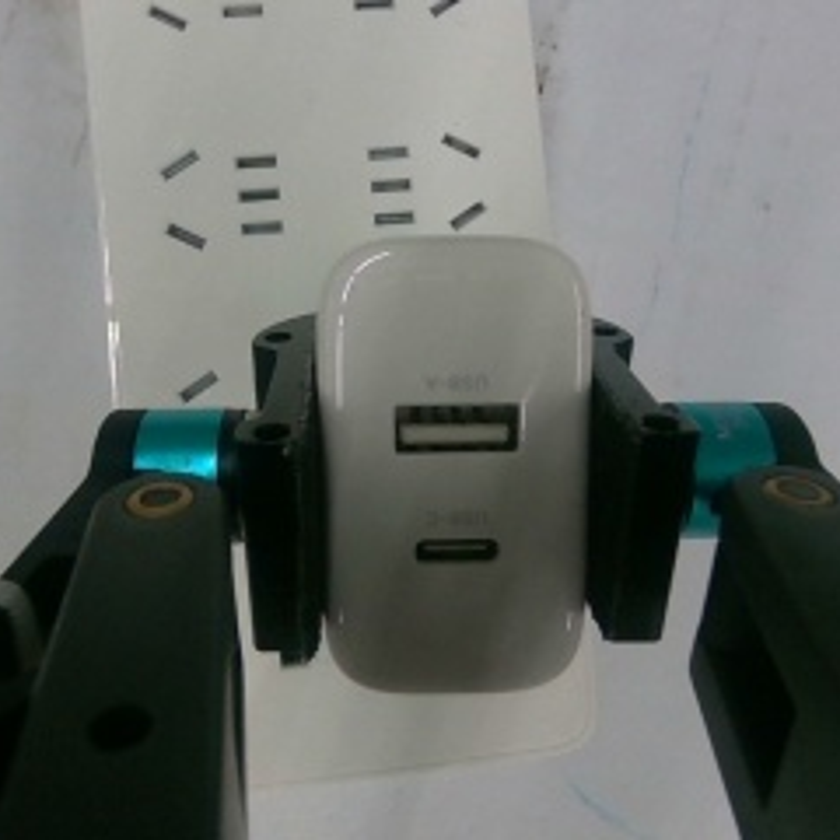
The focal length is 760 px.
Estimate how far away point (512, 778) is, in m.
0.175
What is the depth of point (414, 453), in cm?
9.3
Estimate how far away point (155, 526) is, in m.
0.072
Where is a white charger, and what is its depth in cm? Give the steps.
Location: (453, 320)
Opposite edges: (453, 239), (453, 691)
Apparent span = 691 - 239 = 452 px
Physical span ≈ 5.7 cm
Depth = focal length · physical span / apparent span = 760 · 5.7 / 452 = 9.6 cm
